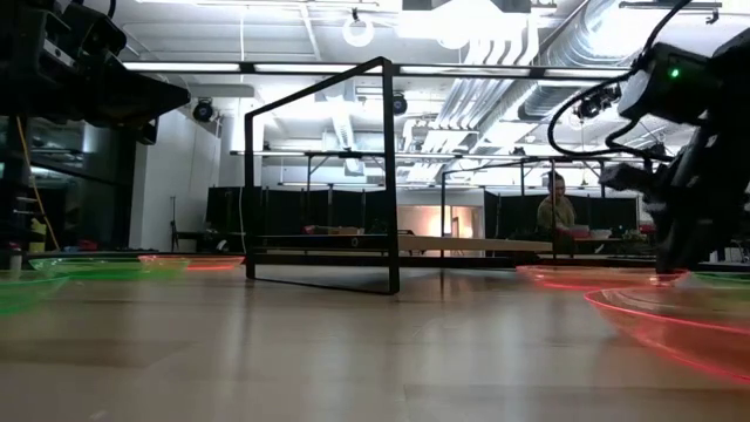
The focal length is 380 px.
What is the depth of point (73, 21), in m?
0.372
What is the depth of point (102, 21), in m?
0.387
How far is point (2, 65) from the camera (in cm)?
36.0
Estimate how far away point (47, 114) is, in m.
0.379
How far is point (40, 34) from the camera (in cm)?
29.8
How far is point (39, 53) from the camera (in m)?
0.296
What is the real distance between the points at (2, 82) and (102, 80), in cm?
9.5
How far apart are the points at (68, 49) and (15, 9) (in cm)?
7.5
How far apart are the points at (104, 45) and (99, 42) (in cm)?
0.8
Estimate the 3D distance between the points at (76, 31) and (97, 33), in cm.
1.9
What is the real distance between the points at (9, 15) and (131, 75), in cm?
12.9
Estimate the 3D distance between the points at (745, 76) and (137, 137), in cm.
65.8
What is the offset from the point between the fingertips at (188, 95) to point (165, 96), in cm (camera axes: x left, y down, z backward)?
1.7, 0.4, 1.1
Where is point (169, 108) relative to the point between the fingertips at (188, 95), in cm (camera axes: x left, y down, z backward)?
2.1, 1.2, -0.3
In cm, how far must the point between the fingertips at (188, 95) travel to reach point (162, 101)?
2.5
